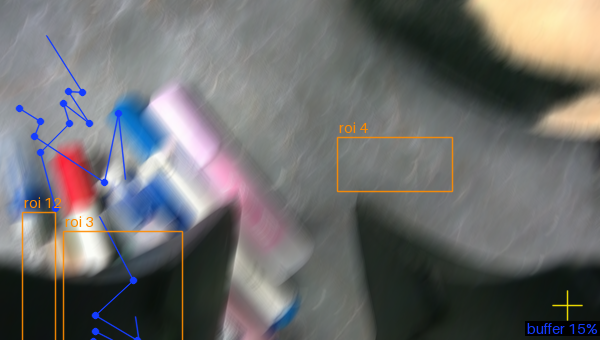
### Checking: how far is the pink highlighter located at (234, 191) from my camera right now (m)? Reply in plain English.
Seen from the camera, the pink highlighter located at (234, 191) lies at a depth of 0.159 m.

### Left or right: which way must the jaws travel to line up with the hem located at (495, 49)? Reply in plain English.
Relative to the gripper, the hem located at (495, 49) is on the right.

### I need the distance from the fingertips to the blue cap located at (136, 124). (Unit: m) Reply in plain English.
The straight-line distance between the gripper tips and the blue cap located at (136, 124) is 0.091 m.

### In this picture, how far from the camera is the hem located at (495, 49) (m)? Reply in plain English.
The distance from the camera to the hem located at (495, 49) is 0.112 m.

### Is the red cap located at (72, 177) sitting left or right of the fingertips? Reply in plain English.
The red cap located at (72, 177) lies to the gripper's left.

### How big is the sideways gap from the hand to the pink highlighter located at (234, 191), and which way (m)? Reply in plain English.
The left-right offset of the pink highlighter located at (234, 191) with respect to the end effector is 0.032 m to the left.

